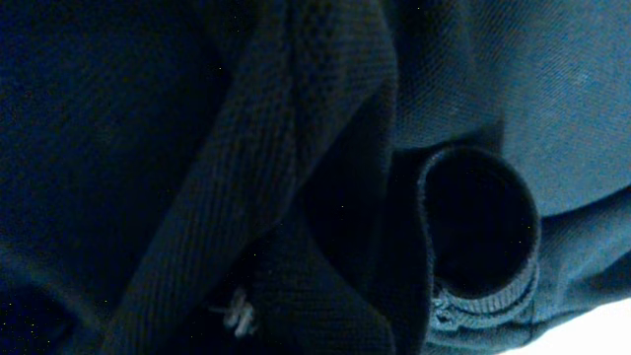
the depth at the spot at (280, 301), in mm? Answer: About 62 mm.
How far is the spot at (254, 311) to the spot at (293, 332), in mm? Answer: About 8 mm.
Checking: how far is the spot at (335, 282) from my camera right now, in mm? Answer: About 66 mm.
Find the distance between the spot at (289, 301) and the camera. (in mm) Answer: About 62 mm.
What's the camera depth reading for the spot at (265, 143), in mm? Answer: About 59 mm.
